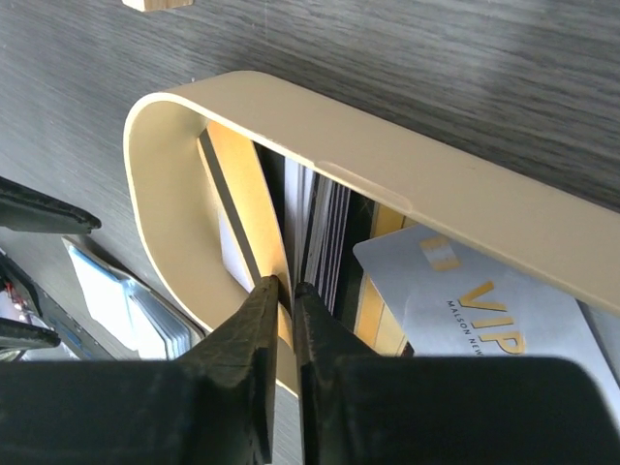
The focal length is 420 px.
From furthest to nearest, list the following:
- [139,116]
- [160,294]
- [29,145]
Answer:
1. [29,145]
2. [160,294]
3. [139,116]

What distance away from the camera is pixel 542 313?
0.11 m

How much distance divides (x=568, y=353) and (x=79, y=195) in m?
0.32

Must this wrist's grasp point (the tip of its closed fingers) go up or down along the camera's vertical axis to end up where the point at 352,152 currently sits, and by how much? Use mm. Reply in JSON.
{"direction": "up", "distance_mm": 40}

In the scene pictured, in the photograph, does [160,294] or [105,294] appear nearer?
[160,294]

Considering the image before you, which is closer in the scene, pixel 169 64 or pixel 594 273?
pixel 594 273

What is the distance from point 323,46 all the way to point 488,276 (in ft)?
0.28

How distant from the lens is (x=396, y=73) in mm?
122

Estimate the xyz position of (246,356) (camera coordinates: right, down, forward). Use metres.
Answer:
(-0.012, 0.024, 0.080)

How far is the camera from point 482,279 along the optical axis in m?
0.12

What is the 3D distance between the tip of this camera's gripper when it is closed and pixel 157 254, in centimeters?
6.4

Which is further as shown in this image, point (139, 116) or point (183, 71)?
point (183, 71)

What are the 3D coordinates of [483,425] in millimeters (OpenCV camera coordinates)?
(13, 15, 32)

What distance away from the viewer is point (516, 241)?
0.276 ft

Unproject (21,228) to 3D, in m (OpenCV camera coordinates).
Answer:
(-0.137, -0.002, 0.193)

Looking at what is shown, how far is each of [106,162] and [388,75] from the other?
20.0cm

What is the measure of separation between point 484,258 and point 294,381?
0.09m

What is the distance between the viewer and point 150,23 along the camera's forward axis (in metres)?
0.17

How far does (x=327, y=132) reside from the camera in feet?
0.36

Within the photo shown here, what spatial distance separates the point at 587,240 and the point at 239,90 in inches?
3.82

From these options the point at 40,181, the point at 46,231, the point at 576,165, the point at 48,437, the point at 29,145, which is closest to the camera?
the point at 48,437

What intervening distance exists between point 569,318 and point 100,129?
24.6 cm

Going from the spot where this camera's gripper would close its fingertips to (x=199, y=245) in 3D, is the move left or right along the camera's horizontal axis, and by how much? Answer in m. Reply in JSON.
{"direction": "left", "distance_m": 0.042}

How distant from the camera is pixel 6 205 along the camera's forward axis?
170 mm

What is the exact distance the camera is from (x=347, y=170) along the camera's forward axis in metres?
0.10

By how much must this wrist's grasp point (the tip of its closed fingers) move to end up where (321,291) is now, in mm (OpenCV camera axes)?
(12, 2, 5)

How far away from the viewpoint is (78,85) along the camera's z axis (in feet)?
0.76
